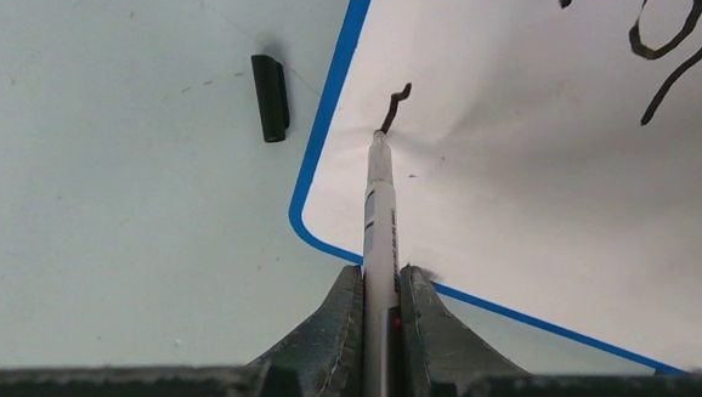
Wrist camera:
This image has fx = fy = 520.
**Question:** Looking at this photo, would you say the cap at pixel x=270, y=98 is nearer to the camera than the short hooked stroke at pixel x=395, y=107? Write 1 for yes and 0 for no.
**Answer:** 0

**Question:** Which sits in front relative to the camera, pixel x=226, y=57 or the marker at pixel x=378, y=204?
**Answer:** The marker at pixel x=378, y=204

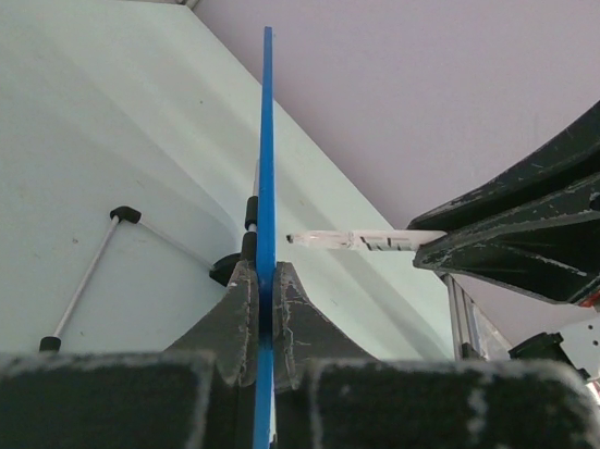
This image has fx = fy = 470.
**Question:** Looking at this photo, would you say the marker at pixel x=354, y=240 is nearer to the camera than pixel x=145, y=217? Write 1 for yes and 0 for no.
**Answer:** 1

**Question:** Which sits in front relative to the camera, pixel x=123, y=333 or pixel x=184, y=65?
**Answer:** Pixel x=123, y=333

